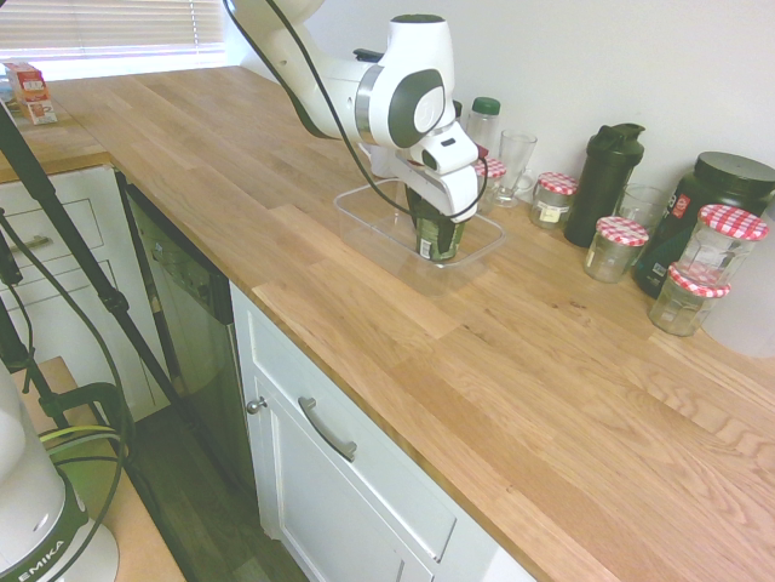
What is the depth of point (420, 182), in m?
0.721
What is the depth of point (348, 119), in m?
0.561
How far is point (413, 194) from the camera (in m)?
0.780
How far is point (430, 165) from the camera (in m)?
0.641
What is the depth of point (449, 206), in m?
0.672
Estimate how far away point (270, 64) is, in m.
0.518
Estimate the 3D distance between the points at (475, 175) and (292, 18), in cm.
33.3
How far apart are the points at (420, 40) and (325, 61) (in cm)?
11.6
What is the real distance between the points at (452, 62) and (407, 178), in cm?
20.3
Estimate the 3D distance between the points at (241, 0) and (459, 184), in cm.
35.0
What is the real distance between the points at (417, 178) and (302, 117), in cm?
20.7
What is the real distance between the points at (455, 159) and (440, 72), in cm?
10.9
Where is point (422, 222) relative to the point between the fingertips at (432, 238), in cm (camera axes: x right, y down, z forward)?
-1.8, -2.9, 1.3
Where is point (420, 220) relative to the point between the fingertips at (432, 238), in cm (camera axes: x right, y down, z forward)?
-2.0, -3.2, 0.8
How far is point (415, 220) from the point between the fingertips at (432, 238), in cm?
4.3
